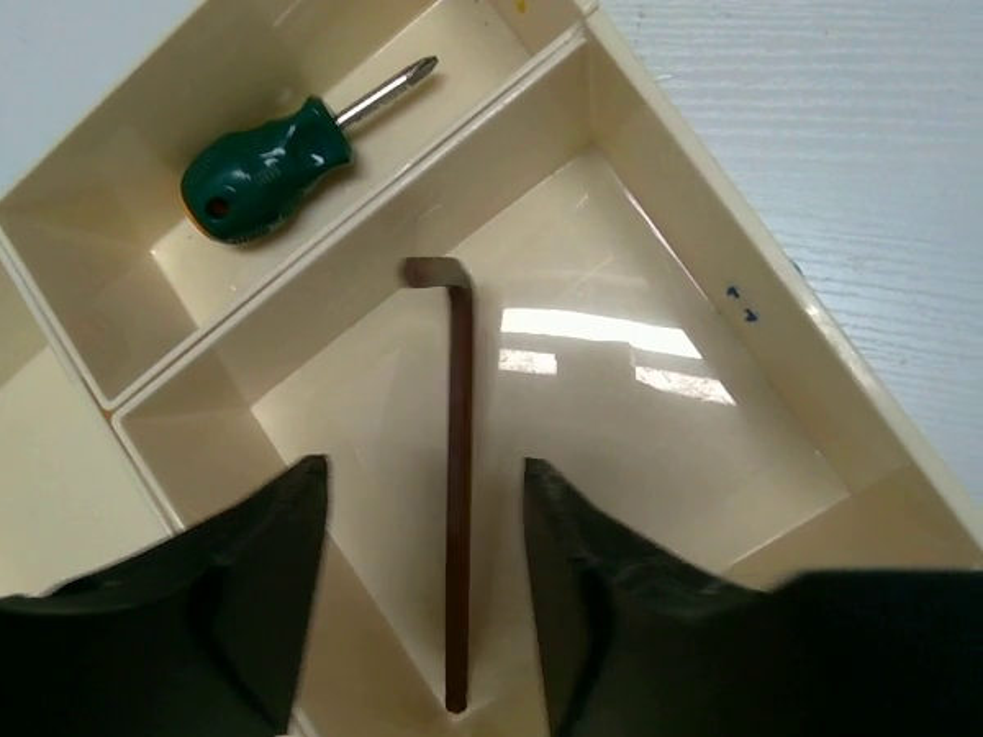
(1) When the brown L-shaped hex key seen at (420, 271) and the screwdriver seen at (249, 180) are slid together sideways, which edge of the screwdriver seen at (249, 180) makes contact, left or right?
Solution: right
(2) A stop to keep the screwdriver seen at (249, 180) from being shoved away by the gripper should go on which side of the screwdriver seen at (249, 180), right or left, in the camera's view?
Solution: left
